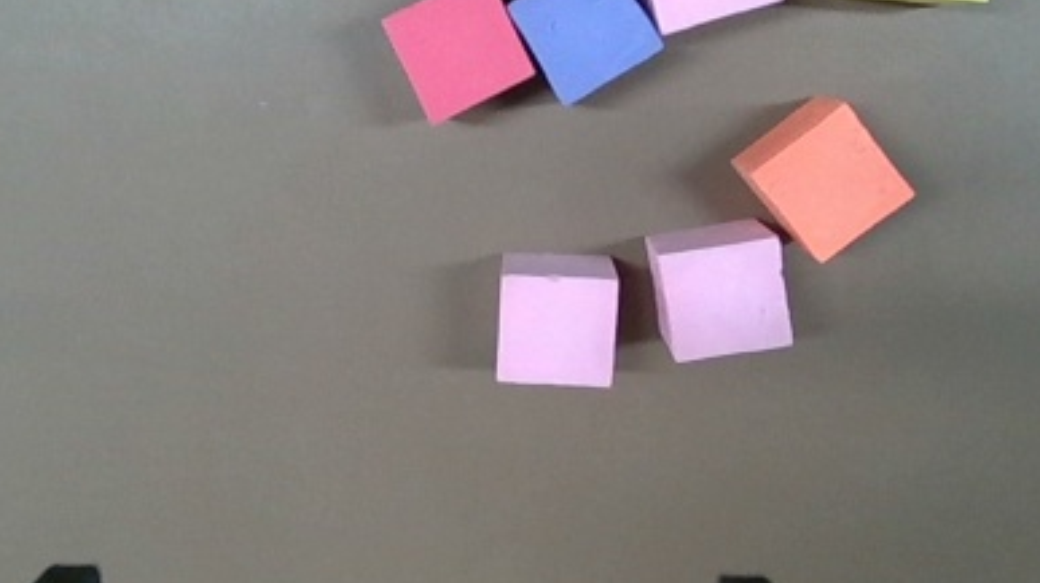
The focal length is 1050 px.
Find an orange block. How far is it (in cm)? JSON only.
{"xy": [818, 170], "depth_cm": 53.6}
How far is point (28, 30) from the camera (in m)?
0.601
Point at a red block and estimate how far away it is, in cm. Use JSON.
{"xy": [458, 47], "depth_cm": 53.4}
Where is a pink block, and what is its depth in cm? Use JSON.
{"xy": [560, 296], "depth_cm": 55.5}
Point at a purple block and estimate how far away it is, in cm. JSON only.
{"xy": [716, 275], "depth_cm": 54.8}
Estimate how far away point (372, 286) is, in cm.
61.9
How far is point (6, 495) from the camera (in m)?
0.655
